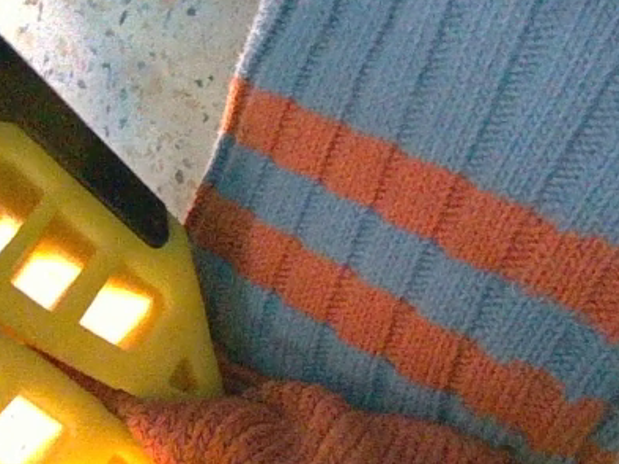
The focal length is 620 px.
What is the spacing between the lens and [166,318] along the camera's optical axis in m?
0.094

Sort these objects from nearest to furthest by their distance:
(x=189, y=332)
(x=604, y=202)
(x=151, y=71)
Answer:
(x=604, y=202) → (x=189, y=332) → (x=151, y=71)

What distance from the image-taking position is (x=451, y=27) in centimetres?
8.6

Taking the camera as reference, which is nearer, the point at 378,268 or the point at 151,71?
the point at 378,268

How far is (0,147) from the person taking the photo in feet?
0.251

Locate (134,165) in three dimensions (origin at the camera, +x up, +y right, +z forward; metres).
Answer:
(0.014, -0.037, 0.136)

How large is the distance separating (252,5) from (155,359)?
2.66 inches

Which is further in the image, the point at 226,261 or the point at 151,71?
the point at 151,71

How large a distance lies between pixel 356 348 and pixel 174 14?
0.078 meters

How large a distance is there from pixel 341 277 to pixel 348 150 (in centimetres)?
2.0

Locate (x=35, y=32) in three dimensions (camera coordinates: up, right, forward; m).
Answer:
(0.047, -0.064, 0.154)

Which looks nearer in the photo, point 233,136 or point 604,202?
point 604,202

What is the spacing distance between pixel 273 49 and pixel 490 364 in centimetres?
6.0

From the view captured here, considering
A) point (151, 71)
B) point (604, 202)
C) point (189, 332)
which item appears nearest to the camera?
point (604, 202)

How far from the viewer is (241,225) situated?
0.347 feet

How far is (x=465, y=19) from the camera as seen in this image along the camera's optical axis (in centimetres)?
8.5

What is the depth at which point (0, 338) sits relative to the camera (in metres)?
0.077

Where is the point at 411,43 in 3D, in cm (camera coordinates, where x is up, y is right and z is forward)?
(2.7, 1.5, 9.0)

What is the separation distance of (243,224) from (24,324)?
1.51 inches

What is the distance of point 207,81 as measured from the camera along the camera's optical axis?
0.125m

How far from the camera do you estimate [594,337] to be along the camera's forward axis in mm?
77

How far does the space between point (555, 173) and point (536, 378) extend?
2.8cm

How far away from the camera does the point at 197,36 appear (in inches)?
4.96
